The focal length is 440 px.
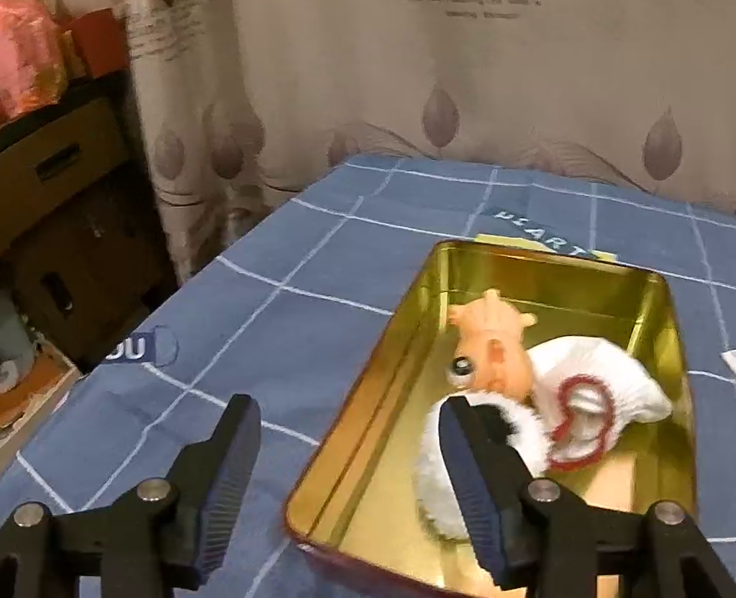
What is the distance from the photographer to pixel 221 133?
2.134 ft

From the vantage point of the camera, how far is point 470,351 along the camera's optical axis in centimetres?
23.4

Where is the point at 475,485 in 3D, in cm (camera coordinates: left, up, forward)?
(-2.3, -3.9, 8.5)

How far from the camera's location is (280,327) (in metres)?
0.334

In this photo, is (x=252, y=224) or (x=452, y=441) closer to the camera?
(x=452, y=441)

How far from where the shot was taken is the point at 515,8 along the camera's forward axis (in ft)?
1.233

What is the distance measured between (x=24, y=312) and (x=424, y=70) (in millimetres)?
877

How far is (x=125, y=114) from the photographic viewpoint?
0.684m

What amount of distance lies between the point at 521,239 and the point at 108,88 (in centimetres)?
73.4

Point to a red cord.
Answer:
(593, 401)

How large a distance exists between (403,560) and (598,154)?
468 mm

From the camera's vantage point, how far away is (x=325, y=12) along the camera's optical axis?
0.466 meters

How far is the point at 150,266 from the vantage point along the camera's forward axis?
2.748ft

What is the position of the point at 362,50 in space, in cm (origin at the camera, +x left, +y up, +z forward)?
(0.4, 30.8, 48.7)

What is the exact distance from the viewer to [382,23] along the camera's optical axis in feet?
1.486

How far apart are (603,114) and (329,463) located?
0.456 meters

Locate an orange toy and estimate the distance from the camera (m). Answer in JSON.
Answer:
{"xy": [492, 358], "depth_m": 0.220}

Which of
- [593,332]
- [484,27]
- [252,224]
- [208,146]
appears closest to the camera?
[593,332]

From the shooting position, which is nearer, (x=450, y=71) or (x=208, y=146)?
(x=450, y=71)
